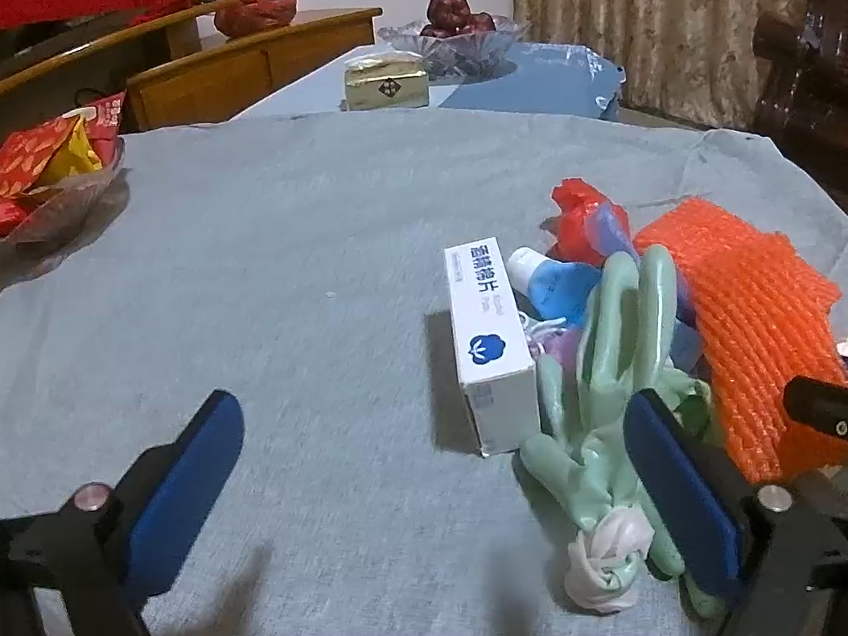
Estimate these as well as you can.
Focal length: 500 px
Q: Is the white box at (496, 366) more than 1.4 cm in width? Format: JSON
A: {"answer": true}
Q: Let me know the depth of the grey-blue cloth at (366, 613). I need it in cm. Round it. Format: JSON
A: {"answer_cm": 16}
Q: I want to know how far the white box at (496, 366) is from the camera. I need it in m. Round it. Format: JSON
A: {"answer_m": 0.20}
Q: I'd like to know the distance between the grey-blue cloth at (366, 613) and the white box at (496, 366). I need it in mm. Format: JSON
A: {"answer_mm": 118}
